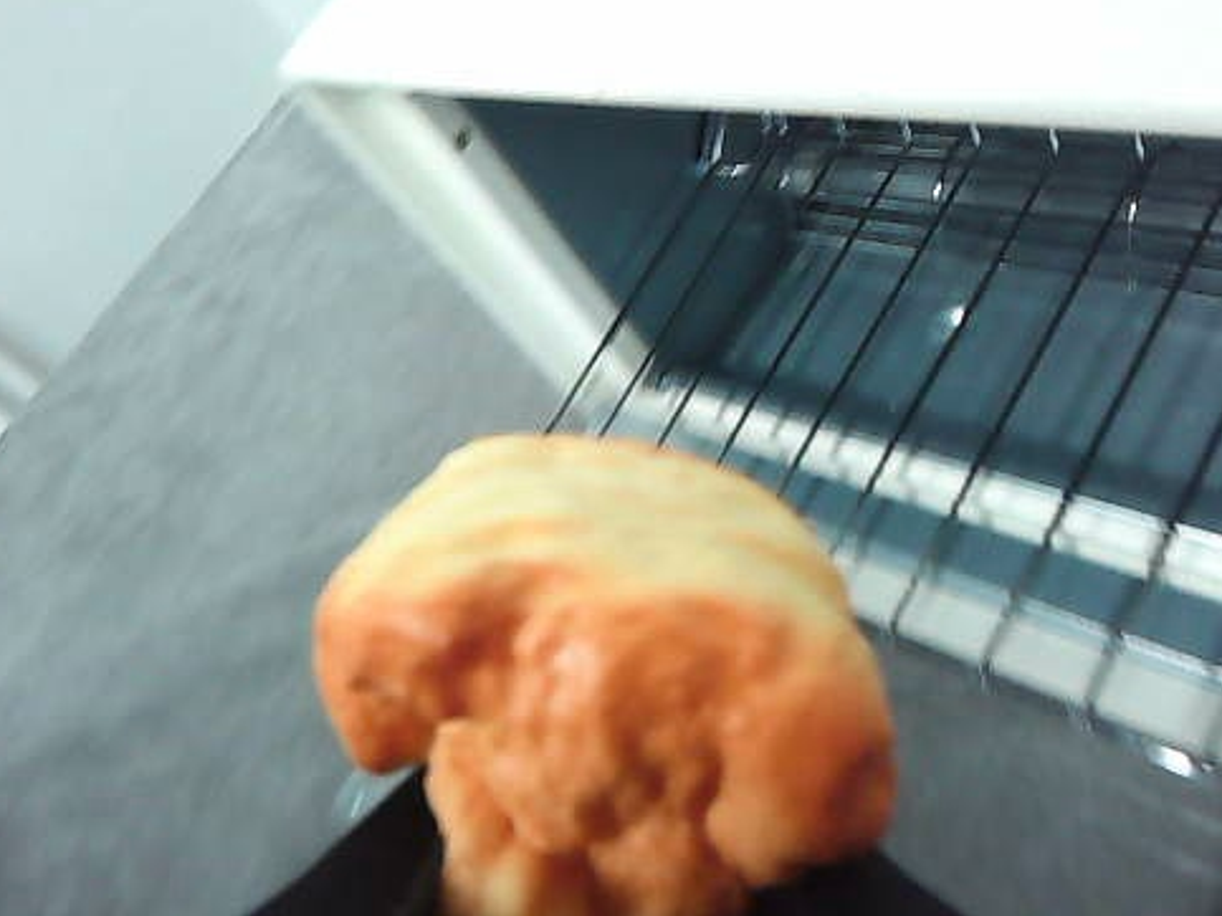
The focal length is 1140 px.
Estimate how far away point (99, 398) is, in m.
0.70
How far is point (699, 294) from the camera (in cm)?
39.2
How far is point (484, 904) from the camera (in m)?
0.08
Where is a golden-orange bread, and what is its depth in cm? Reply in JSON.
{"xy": [605, 631], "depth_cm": 7.7}
